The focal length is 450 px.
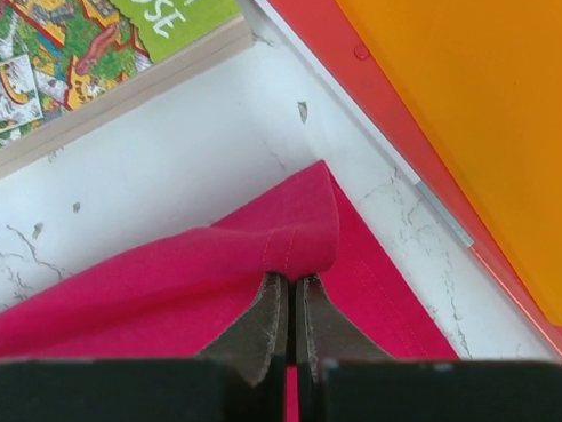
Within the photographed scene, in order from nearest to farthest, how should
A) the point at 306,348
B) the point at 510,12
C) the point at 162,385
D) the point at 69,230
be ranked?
the point at 162,385 < the point at 306,348 < the point at 510,12 < the point at 69,230

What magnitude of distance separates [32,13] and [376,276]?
9.26 inches

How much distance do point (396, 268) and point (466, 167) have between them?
6.4 cm

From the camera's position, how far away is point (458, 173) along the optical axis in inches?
8.92

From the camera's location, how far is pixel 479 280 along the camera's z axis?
0.238m

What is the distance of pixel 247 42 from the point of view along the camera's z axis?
256 mm

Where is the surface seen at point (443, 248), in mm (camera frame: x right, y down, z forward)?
(90, 21, 242)

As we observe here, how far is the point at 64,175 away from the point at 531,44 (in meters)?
0.270

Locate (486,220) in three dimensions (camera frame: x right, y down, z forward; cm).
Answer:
(10.5, 0.5, 22.3)

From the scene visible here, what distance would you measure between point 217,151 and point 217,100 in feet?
0.099

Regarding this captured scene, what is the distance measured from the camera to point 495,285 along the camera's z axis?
0.779 feet

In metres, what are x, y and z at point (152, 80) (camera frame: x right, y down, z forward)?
(-0.070, -0.071, 0.247)

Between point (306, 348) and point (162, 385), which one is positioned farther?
point (306, 348)

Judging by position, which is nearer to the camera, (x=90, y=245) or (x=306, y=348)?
(x=306, y=348)

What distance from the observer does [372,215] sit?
247 millimetres

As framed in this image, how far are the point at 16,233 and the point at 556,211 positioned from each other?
29.8 cm

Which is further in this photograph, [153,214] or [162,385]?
[153,214]

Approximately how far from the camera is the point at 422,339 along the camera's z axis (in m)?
0.235

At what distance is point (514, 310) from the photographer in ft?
0.772

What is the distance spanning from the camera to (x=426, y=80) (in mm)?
233

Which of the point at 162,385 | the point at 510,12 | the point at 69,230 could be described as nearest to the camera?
the point at 162,385

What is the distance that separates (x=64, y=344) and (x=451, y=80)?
25.1 cm

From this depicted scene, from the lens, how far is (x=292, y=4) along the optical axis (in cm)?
24.4
